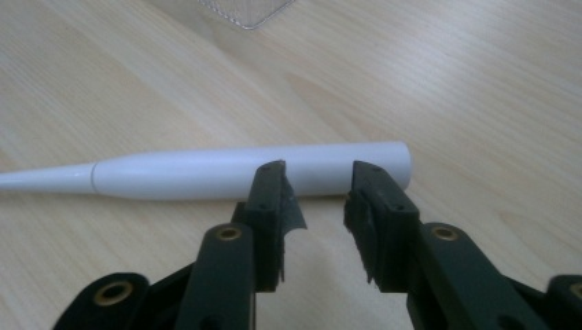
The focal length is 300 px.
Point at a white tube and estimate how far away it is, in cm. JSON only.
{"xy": [191, 175], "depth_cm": 14.3}
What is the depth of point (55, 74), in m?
0.192
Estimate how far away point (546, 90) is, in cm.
19.5
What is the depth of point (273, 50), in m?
0.205
